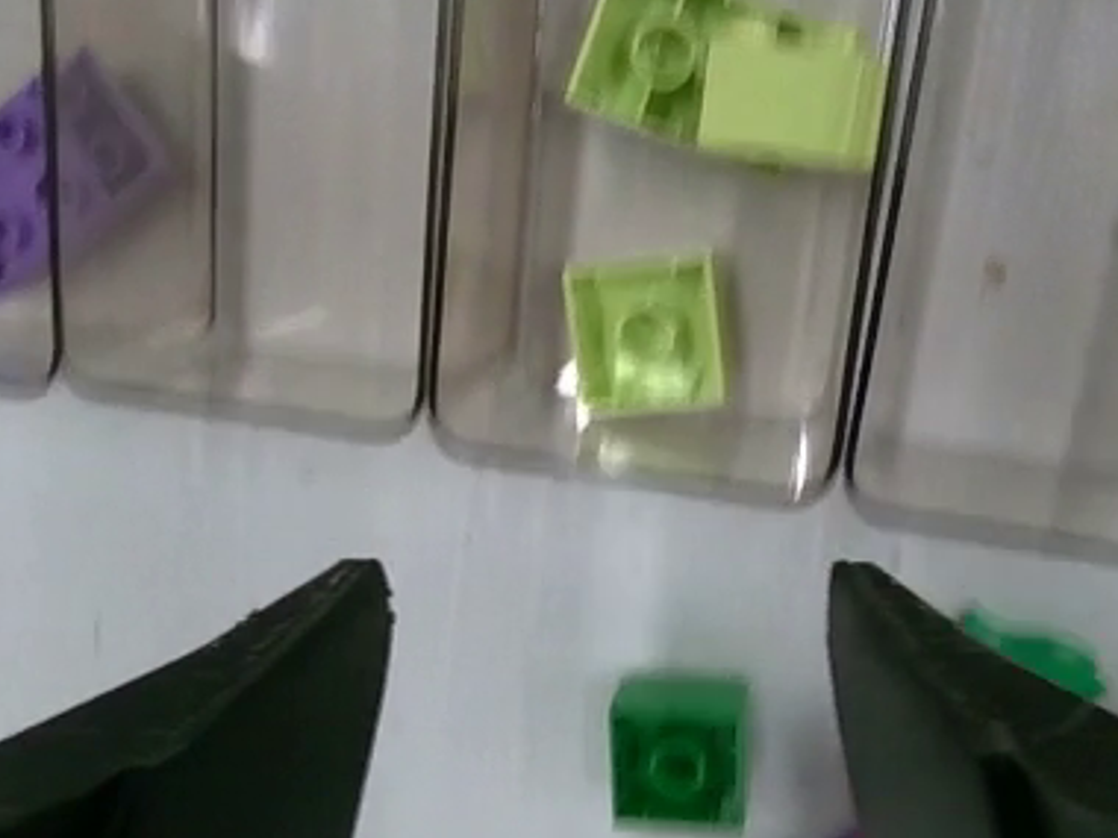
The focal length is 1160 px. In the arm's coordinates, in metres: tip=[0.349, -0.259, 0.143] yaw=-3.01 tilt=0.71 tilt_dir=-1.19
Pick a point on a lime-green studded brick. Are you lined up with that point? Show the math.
Lime-green studded brick: pixel (645, 313)
Spot straight below the gripper: (730, 420)
Gap right in the picture ≈ -0.016 m
Gap up in the picture ≈ 0.027 m
Picture right, in the arm's axes = (cos(yaw), sin(yaw)) = (cos(-3.01), sin(-3.01)) = (-0.991, -0.131)
Picture up, in the arm's axes = (-sin(yaw), cos(yaw)) = (0.131, -0.991)
Move = gap right × picture right + gap up × picture up = -0.016 × (-0.991, -0.131) + 0.027 × (0.131, -0.991) = (0.019, -0.025) m
Target = tip + move = (0.349, -0.259) + (0.019, -0.025) = (0.368, -0.284) m
Distance to move = √(0.019² + (-0.025)²) = 0.031 m
Lined up (within 0.02 m)? 0.031 ≥ 0.02, so no
